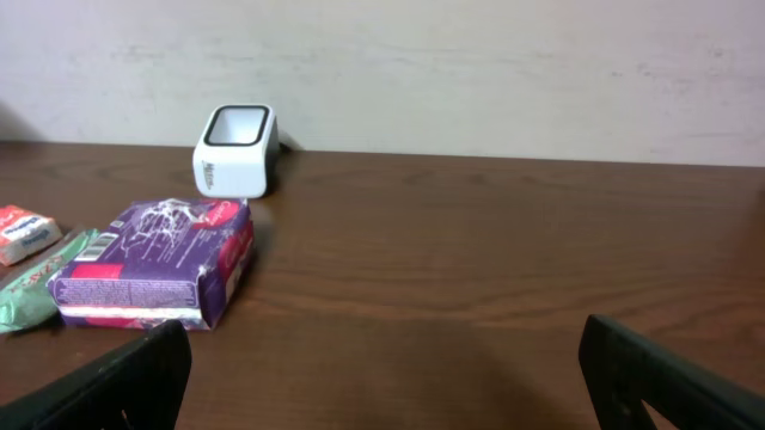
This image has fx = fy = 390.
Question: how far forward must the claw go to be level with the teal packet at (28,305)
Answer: 15.5 centimeters.

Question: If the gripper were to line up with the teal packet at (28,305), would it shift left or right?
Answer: Left.

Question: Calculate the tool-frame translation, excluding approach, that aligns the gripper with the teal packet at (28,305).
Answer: 25.8 centimeters left; 10.7 centimeters down.

